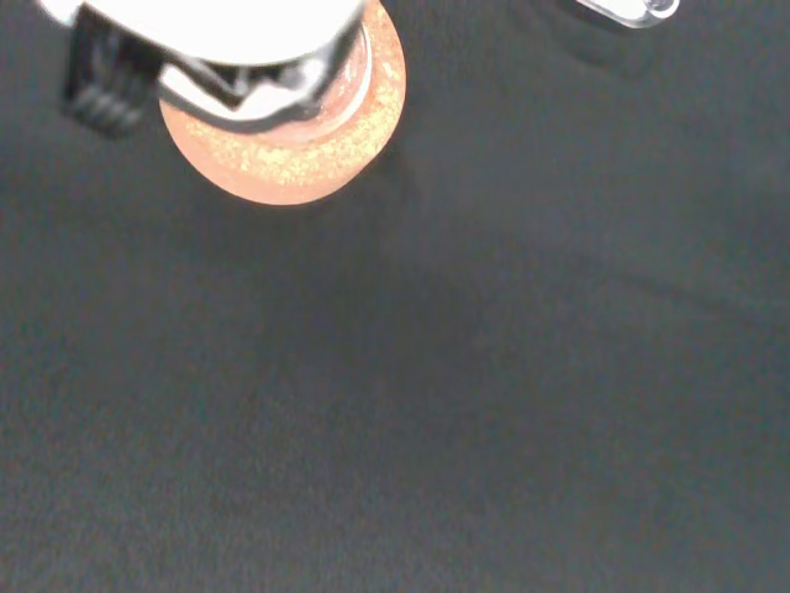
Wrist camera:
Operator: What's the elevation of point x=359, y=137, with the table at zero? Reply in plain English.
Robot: Point x=359, y=137 is 1.2 inches above the table.
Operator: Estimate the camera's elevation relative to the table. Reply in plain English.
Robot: The camera is 10.3 inches above the table.
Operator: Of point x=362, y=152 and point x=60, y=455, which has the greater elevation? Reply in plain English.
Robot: Of point x=362, y=152 and point x=60, y=455, point x=362, y=152 is higher.
